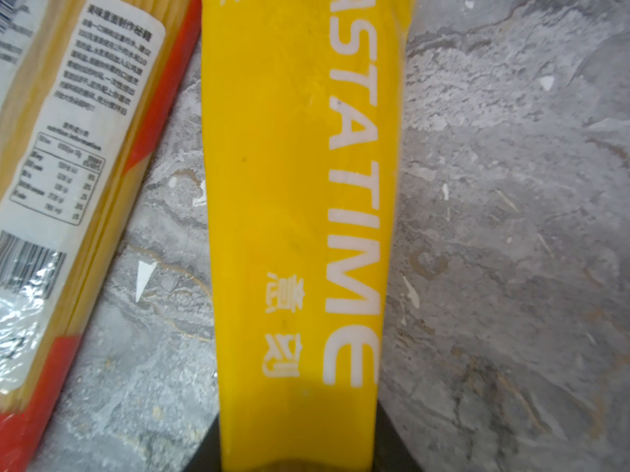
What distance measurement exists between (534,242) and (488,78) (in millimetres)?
67

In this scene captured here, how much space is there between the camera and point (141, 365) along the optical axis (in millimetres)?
120

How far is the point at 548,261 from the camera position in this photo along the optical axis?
0.362 feet

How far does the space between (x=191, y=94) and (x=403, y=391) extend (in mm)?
161

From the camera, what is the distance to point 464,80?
0.119 m

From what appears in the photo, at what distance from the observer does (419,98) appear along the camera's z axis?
0.120 m

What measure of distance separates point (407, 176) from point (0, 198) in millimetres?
172

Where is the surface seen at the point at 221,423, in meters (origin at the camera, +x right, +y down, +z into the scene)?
(-0.021, 0.040, 0.059)

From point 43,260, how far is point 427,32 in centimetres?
19.1

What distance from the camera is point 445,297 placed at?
11.2 centimetres

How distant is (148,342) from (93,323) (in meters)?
0.032

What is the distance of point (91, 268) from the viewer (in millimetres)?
113

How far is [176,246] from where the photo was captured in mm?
123

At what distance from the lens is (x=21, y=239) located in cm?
9.9

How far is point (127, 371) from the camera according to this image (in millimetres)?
120

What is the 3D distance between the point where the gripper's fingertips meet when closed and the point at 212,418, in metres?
0.050

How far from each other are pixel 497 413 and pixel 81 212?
0.184 m

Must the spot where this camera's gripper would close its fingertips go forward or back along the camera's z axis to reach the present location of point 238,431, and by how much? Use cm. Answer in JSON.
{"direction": "back", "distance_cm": 3.8}

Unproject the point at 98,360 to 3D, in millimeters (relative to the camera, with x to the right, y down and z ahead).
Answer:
(-106, 57, 122)

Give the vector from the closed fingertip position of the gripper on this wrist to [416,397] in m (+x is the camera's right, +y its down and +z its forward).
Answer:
(0.049, 0.011, 0.015)

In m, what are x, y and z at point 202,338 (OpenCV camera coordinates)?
(-0.052, 0.044, 0.118)

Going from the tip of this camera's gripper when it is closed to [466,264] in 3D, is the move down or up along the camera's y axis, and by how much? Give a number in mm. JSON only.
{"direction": "up", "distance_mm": 38}
